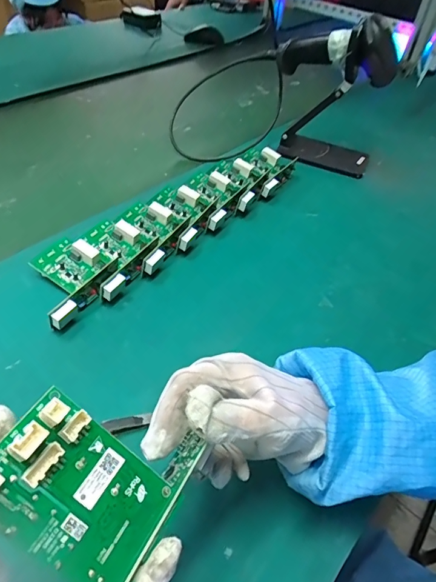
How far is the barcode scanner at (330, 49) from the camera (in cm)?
64.4
